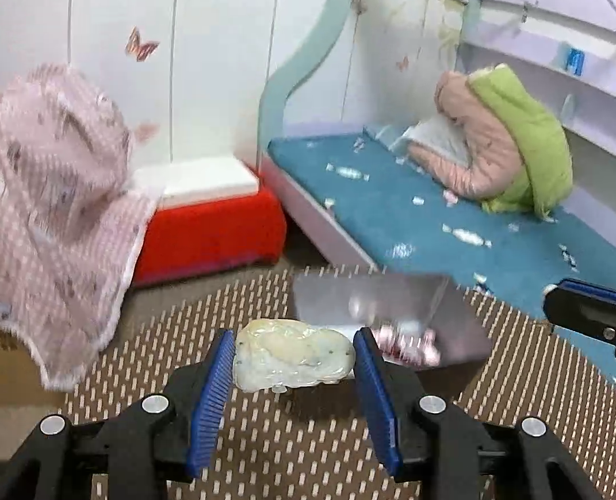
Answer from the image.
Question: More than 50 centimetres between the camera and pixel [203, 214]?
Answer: Yes.

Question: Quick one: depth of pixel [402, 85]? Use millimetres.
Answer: 1643 millimetres.

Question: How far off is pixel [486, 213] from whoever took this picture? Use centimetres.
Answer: 121.2 centimetres.

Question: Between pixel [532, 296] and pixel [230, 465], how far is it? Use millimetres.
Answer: 923 millimetres.

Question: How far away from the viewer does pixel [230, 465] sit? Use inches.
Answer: 8.1 inches.

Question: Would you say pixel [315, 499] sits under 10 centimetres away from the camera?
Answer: No.

